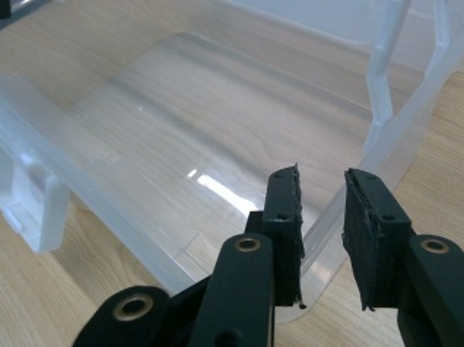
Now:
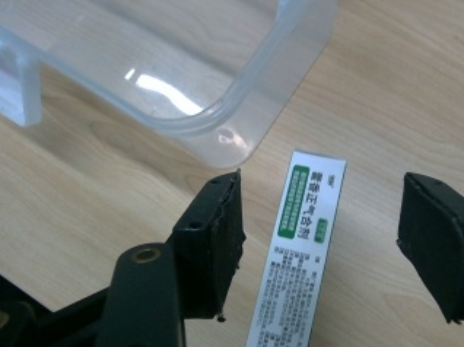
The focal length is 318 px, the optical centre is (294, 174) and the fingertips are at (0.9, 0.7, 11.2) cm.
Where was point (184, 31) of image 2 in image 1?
[243, 146]
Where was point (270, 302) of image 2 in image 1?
out of view
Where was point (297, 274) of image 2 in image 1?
out of view
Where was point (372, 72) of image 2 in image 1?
out of view
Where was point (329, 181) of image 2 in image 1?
out of view
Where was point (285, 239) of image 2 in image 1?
out of view
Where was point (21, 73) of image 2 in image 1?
[48, 193]
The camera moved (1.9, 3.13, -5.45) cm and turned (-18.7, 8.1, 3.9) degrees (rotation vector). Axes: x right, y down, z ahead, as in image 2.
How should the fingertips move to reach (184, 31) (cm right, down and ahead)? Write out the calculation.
Match in image 1: (243, 146)
Lens distortion: small
Corrected for the turn = (243, 146) rotated by (18.7, -8.1, -3.9) degrees = (182, 37)
Disparity in y = 37 - 31 = 6 px, too small to triangulate
Estimated depth: about 28.5 cm
Right of the camera: about -9.9 cm
Down from the camera: about -13.0 cm
From the fingertips = (right, down, depth) - fingertips = (-9.9, -13.0, 28.5) - (0.9, 0.7, 11.2) = (-10.8, -13.7, 17.3) cm
Between the fingers? no
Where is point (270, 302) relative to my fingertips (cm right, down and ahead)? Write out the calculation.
Match in image 1: out of view, so can't triangulate
Estimated depth: about 14.5 cm
Right of the camera = (x - centre x) * depth / focal length = (270 - 294) * 14.5 / 318 = -1.1 cm
Down from the camera = (y - centre y) * depth / focal length = (302 - 174) * 14.5 / 318 = 5.8 cm
From the fingertips = (right, down, depth) - fingertips = (-1.1, 5.8, 14.5) - (0.9, 0.7, 11.2) = (-2.0, 5.1, 3.3) cm
Between the fingers? no
